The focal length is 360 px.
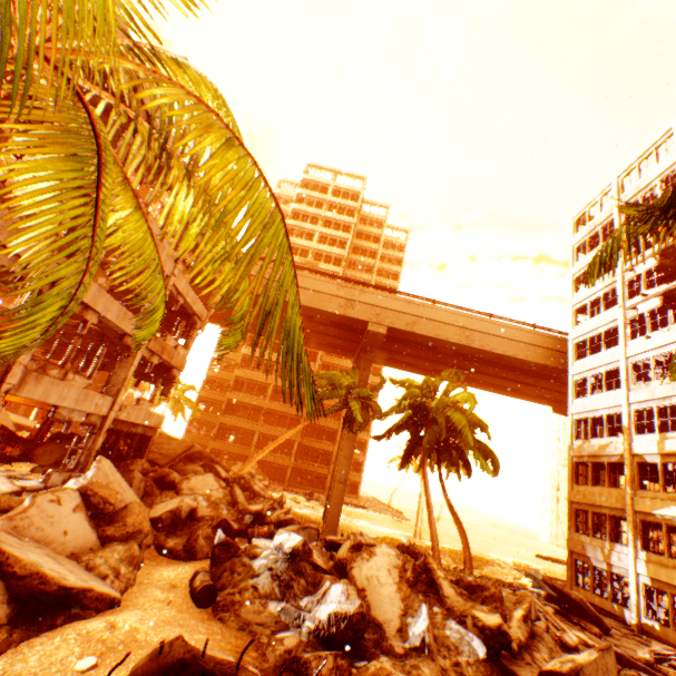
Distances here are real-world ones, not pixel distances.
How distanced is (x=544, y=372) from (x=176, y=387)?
35814 mm

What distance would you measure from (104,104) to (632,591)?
90.9 ft

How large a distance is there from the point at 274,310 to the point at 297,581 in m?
8.70

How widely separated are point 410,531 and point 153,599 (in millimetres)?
33108

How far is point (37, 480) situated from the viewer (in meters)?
11.3

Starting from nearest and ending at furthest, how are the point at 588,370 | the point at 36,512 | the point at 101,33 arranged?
the point at 101,33, the point at 36,512, the point at 588,370

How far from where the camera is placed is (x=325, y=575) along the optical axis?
9461 millimetres

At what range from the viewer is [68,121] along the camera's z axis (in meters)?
2.85

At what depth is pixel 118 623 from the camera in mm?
6168

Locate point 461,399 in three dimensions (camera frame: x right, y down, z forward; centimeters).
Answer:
(779, 384, 2231)

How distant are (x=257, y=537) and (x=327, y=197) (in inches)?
2055

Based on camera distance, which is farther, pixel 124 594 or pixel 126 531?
pixel 126 531

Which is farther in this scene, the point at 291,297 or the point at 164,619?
the point at 164,619

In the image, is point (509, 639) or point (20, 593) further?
point (509, 639)

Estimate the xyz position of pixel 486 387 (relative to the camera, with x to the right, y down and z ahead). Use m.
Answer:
(16.84, 5.54, 40.22)

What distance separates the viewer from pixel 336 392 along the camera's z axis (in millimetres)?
23203

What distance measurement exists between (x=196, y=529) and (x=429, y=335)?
24.0 m

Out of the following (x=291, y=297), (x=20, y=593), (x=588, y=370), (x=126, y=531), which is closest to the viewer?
(x=291, y=297)

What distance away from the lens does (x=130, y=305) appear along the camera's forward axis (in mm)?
20219

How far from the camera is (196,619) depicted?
765 cm

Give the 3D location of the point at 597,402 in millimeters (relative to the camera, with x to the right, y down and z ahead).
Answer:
(17506, 4341, 23776)

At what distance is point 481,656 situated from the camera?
7575 mm

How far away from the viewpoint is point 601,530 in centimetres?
3090
